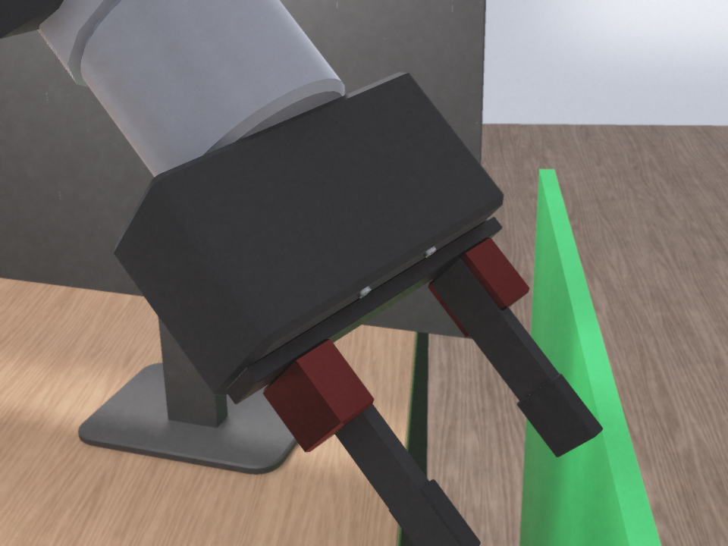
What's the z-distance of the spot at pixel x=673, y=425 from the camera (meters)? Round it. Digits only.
2.39
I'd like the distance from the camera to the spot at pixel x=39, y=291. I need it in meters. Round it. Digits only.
1.40
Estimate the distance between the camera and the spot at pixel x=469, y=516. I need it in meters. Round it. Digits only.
2.09
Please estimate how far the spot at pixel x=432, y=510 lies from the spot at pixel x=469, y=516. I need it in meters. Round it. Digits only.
1.82
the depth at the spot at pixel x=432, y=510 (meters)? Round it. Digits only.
0.32
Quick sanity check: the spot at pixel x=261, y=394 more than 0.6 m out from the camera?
Yes
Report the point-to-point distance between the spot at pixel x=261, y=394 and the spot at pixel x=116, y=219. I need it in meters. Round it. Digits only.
0.24
